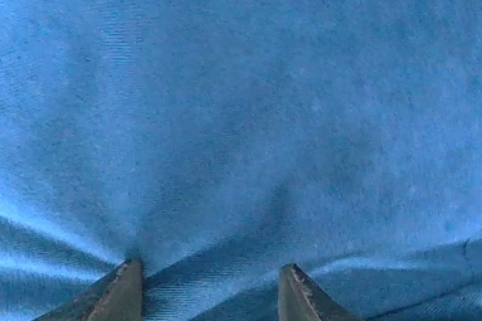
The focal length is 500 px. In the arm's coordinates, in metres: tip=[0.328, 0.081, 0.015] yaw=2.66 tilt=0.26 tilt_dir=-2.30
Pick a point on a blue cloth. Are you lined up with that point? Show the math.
Blue cloth: at (220, 100)
Going straight down, the gripper lands at: (208, 275)
Error right in the picture ≈ 0.005 m
Error up in the picture ≈ 0.052 m
Picture right, in the arm's axes = (cos(yaw), sin(yaw)) = (cos(2.66), sin(2.66)) = (-0.886, 0.463)
Picture up, in the arm's axes = (-sin(yaw), cos(yaw)) = (-0.463, -0.886)
Move = error right × picture right + error up × picture up = 0.005 × (-0.886, 0.463) + 0.052 × (-0.463, -0.886) = (-0.029, -0.044) m
New position = tip + move = (0.328, 0.081) + (-0.029, -0.044) = (0.299, 0.037) m
Length of the move = √((-0.029)² + (-0.044)²) = 0.053 m
Lined up (within 0.02 m)? 0.053 ≥ 0.02, so no
